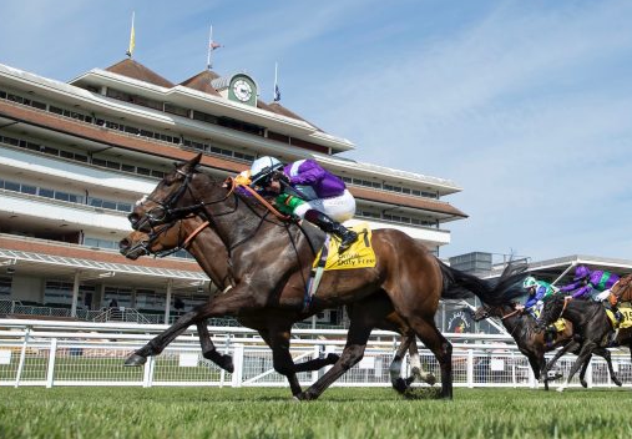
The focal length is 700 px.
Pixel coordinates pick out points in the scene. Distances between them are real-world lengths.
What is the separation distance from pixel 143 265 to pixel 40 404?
1299 inches

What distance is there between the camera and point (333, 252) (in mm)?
6835

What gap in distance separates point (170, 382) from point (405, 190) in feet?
159

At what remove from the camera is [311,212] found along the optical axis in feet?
22.6

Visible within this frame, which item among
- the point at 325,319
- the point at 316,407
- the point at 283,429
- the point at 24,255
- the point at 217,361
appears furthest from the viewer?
the point at 325,319

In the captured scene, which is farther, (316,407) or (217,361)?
(217,361)

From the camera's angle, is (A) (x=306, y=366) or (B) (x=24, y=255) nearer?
(A) (x=306, y=366)

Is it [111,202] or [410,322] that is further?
[111,202]

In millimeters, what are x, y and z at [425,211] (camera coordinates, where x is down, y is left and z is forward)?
(-660, -8963, 57369)

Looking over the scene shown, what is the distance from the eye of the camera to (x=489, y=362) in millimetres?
14670

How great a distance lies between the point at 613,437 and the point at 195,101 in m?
45.4

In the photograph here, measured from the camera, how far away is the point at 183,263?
38809 mm

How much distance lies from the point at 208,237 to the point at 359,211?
48654 mm

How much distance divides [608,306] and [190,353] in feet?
26.5

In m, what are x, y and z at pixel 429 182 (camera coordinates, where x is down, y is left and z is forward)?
(-3.06, -9.45, 58.50)

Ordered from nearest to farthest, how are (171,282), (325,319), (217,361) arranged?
(217,361)
(171,282)
(325,319)

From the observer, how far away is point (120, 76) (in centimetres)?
4425

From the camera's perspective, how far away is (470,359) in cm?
1409

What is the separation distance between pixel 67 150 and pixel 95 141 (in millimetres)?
2198

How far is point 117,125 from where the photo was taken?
144 feet

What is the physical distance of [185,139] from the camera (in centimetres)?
4724

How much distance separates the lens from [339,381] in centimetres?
1276

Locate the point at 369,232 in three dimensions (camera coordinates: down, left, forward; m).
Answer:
(0.14, -0.56, 7.33)
